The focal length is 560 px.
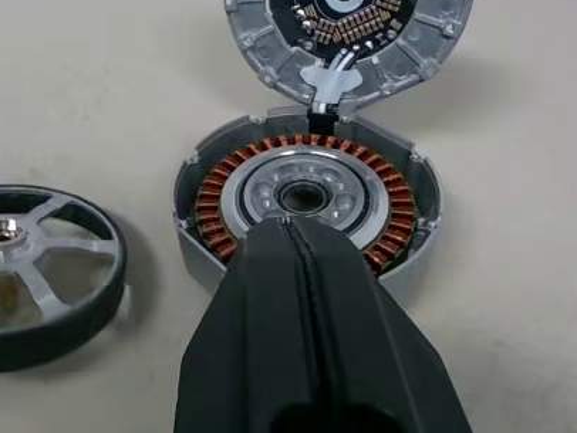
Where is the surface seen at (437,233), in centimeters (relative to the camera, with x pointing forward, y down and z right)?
(18.3, 0.5, 4.6)

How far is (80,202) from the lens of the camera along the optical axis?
204 mm

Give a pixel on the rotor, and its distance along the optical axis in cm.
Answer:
[6,273], 17.2 cm

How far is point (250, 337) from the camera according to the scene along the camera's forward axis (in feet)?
0.219

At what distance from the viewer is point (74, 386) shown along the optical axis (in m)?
0.175

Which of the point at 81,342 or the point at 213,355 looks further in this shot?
the point at 81,342

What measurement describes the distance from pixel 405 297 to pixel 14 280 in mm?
129

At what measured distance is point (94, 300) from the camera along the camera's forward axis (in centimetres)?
17.1

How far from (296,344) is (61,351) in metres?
0.124

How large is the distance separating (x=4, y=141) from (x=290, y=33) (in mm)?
152

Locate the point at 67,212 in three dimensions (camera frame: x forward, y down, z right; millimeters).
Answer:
(204, -1, -83)

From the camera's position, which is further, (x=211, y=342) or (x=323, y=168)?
(x=323, y=168)

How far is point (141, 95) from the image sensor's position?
0.286 meters

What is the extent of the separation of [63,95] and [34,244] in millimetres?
136

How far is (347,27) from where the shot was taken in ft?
0.715

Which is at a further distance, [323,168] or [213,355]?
[323,168]

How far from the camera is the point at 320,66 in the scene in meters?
0.222

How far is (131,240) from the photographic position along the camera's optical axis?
8.52 inches
